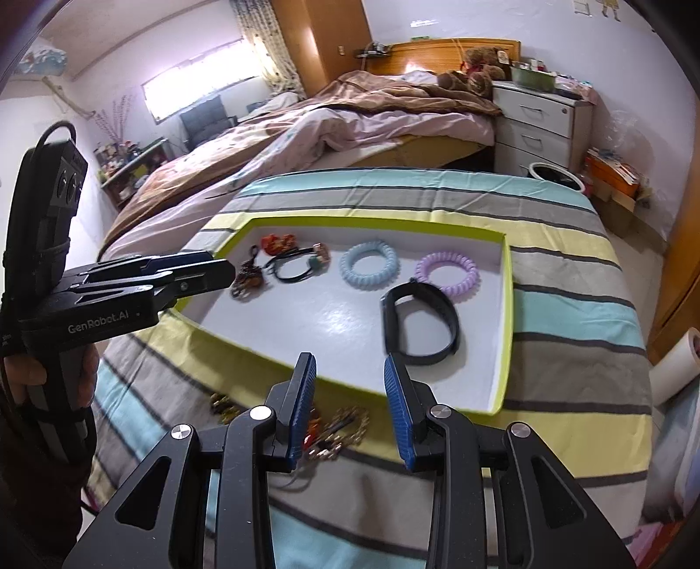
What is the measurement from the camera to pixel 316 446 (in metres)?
0.15

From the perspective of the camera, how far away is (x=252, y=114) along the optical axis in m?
2.12

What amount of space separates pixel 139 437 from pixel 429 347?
10.59 inches

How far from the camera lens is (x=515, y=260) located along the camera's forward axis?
212 millimetres

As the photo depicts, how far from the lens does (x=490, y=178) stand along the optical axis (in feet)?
1.00

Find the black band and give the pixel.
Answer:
[419,324]

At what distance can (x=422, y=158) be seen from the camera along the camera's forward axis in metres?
0.91

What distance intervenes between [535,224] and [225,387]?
34.1cm

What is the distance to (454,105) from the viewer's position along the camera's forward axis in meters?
0.86

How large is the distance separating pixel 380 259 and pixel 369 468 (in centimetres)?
17.7

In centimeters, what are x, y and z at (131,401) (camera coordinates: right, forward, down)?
(-22.6, 19.7, 11.2)

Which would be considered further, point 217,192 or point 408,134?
point 408,134

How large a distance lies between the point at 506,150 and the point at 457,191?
1.03m

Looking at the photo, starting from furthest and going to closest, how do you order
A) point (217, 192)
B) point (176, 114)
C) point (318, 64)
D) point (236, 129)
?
point (176, 114)
point (318, 64)
point (236, 129)
point (217, 192)

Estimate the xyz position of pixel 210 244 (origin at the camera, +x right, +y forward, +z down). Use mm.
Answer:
(-199, 350, -72)

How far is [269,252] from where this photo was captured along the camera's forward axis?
0.904 feet

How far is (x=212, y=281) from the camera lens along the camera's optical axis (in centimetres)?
15.3

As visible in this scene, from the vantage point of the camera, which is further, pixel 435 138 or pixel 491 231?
pixel 435 138
